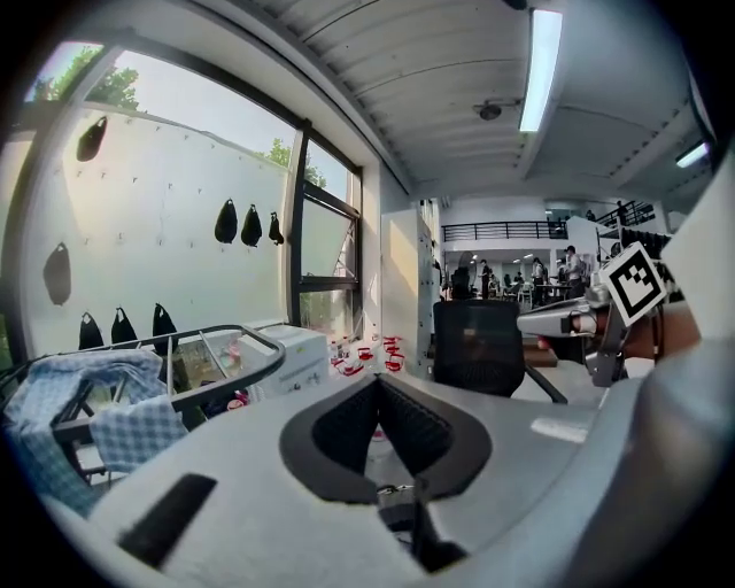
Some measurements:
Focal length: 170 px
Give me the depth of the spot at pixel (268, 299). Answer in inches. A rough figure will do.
45

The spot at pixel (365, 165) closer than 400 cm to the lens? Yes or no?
Yes.

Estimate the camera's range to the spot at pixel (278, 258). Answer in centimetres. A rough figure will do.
120

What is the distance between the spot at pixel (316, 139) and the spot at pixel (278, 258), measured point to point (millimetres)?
1262

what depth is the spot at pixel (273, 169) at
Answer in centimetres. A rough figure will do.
107

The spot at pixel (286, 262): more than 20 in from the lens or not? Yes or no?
Yes.

